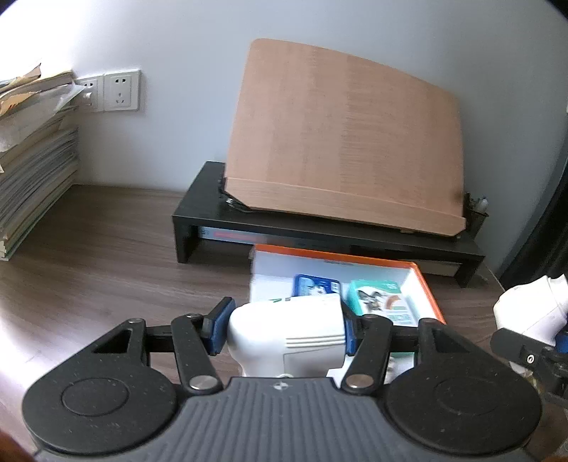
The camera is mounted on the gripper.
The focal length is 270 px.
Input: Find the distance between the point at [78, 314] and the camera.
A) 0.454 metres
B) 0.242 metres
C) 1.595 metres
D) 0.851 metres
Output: B
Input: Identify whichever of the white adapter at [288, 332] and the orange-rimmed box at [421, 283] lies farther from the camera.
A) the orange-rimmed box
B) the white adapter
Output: A
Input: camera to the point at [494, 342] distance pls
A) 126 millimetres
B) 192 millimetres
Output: A
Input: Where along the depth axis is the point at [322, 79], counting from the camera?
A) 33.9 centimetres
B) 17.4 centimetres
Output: A
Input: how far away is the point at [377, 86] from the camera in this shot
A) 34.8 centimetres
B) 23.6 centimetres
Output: A
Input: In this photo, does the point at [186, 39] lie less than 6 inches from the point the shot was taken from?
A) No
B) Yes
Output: A
